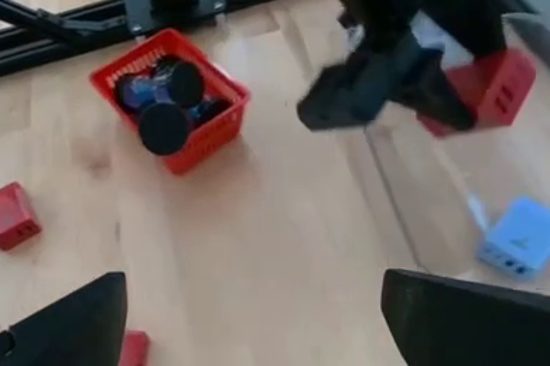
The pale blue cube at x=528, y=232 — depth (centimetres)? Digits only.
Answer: 36.6
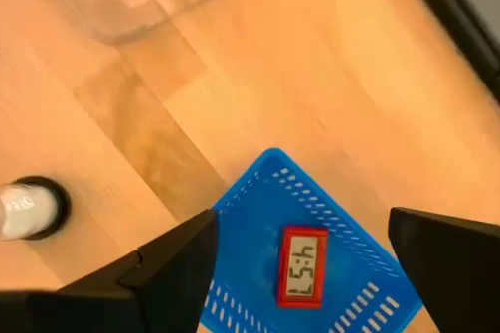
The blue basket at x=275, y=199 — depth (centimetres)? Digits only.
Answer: 26.4
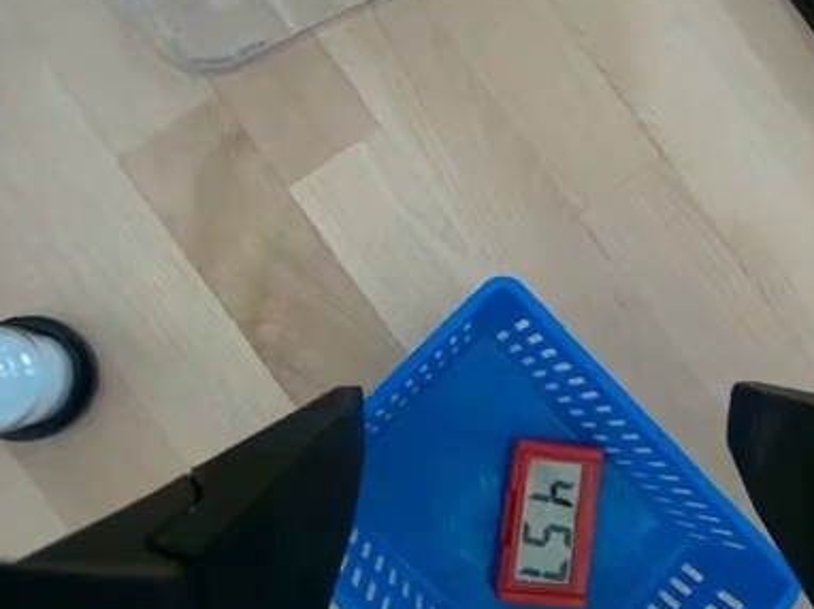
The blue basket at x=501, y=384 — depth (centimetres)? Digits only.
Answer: 28.5
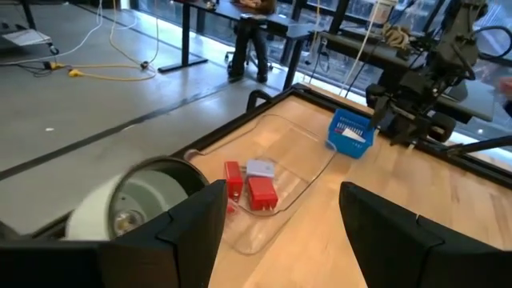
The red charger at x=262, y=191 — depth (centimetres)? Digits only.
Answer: 46.7
